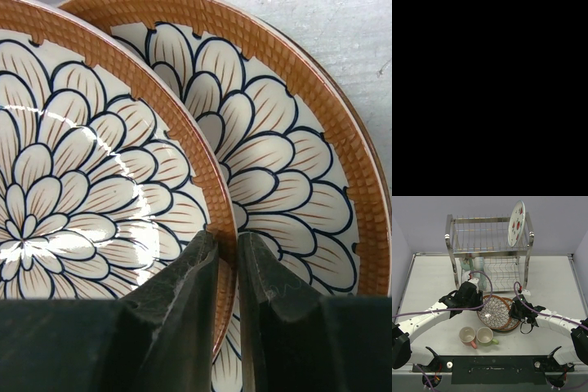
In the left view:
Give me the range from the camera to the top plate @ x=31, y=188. Its depth is about 17.5 cm.
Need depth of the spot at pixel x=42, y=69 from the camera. About 15.2 cm.
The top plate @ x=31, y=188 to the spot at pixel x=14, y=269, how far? Roughly 4.4 cm.
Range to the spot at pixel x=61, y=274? Estimated at 18.4 cm.
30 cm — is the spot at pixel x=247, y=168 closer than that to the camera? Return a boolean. True
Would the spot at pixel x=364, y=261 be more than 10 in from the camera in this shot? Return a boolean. False
